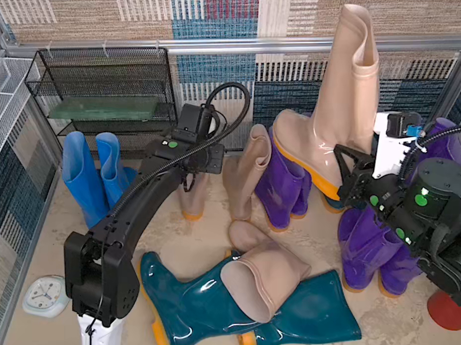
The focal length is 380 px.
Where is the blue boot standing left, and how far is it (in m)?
(79, 172), 0.826 m
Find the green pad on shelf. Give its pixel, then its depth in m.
(68, 108), 0.997 m
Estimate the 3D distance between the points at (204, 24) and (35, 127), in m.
0.597
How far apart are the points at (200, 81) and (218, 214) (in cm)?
38.3
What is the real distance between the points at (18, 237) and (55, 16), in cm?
58.3
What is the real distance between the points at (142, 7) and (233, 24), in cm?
22.1
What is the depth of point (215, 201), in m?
1.113
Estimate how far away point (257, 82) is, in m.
1.079
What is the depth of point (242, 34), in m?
0.957
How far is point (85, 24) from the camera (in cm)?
92.1
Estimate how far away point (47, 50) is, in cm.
93.2
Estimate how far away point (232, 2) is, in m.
0.890
